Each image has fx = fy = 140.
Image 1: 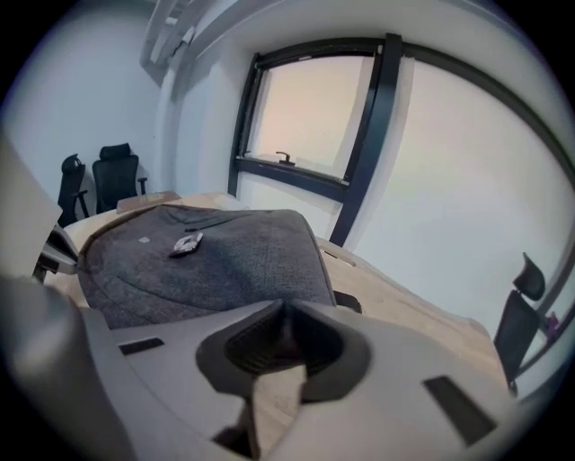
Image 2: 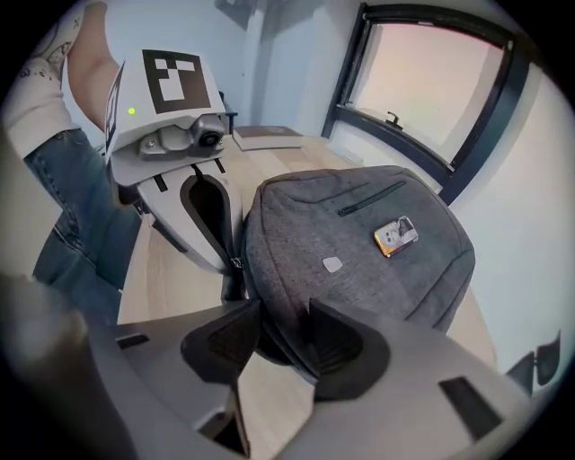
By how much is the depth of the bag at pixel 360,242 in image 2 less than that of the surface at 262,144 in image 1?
0.67 m.
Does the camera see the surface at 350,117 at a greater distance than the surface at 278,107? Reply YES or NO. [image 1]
NO.
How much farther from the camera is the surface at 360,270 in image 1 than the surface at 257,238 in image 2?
0.20 m.
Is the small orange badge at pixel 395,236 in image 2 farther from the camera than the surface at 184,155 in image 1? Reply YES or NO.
NO.
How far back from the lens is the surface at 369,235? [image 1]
Around 0.61 m.
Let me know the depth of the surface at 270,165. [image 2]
Around 0.32 m.
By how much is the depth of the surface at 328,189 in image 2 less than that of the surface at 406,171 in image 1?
0.22 m.
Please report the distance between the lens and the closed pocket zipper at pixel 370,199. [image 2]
Around 0.21 m.
